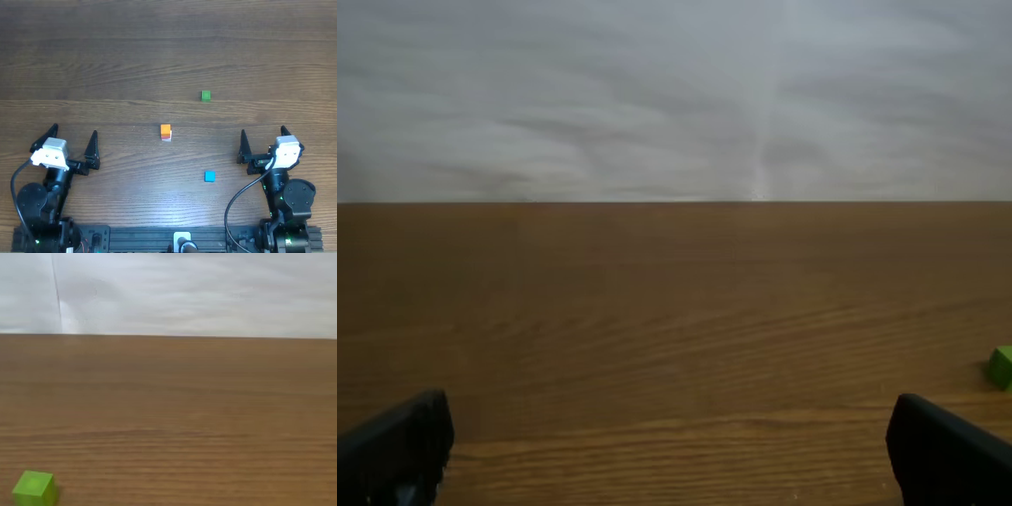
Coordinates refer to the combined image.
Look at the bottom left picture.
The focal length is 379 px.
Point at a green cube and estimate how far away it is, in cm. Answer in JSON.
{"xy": [35, 491], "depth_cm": 31.4}
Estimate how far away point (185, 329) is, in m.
0.627
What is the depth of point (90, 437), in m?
0.412
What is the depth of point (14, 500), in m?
0.337
